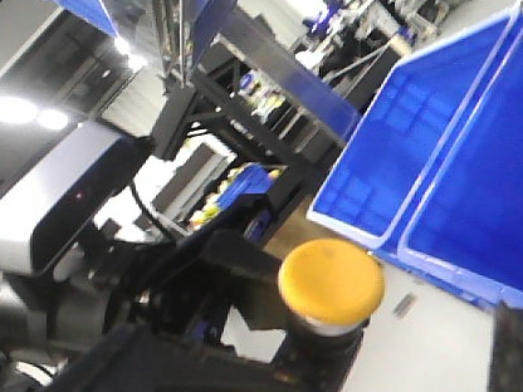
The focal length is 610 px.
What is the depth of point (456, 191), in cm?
63.5
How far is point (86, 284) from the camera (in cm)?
27.2
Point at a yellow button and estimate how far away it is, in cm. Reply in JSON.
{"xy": [331, 282], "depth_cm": 22.3}
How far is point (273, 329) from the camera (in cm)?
29.3
